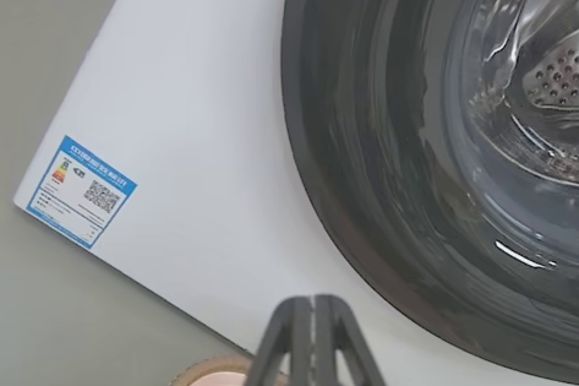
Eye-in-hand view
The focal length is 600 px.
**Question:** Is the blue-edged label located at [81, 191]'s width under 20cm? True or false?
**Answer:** True

